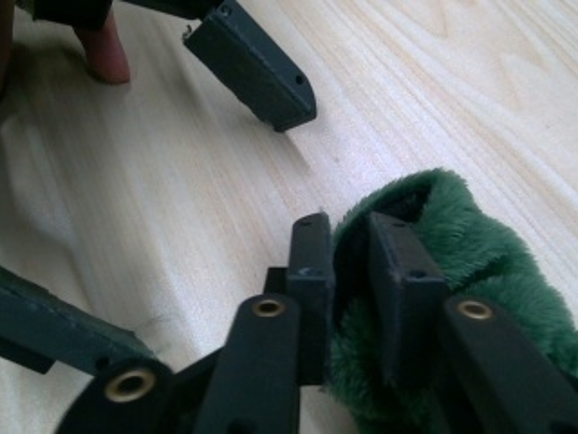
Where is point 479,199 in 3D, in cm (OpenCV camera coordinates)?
(6.0, -0.5, 12.1)

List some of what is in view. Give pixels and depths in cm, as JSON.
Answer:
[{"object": "cloth", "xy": [477, 245], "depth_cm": 8.1}]

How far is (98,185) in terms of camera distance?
5.30 inches

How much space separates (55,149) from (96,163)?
18mm

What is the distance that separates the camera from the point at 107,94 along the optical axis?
0.152 meters

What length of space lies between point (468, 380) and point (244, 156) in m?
0.101

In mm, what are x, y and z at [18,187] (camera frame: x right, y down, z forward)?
(-91, -10, 137)

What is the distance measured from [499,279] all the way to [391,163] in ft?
0.199

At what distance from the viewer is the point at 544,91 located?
0.136 m

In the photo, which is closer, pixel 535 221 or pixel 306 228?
pixel 306 228

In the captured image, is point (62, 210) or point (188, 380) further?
point (62, 210)

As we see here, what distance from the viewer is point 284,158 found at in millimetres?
133

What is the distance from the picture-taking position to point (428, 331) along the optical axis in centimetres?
6.6

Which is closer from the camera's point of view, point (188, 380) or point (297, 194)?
point (188, 380)

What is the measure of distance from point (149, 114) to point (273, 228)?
0.066m

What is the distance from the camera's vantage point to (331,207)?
0.408 ft

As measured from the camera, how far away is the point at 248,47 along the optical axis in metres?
0.111

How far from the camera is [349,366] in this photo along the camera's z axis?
0.254 feet
